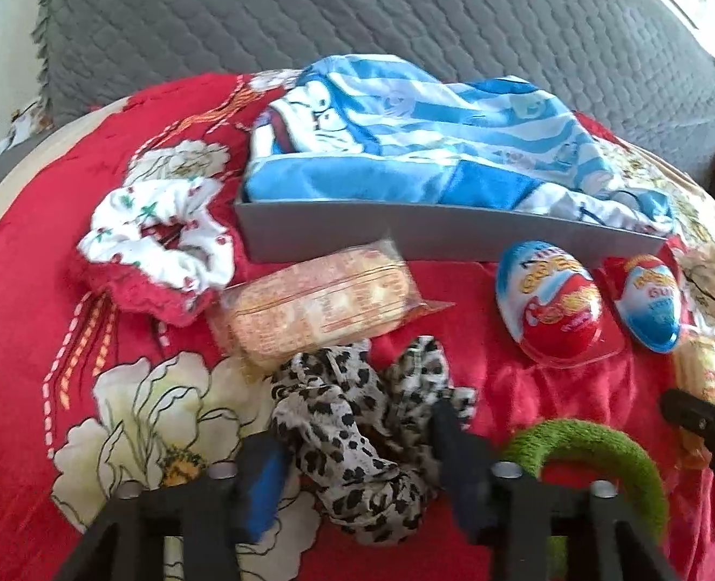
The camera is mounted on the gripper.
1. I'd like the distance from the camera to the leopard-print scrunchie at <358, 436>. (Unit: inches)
around 3.7 in
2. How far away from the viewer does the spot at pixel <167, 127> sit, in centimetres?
around 25.3 cm
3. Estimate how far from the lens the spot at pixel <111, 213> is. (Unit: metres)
around 0.147 m
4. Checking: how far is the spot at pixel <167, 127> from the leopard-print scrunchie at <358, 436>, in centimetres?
around 31.5 cm
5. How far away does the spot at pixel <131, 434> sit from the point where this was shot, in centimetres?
around 10.4 cm
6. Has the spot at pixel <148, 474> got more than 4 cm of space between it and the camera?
yep
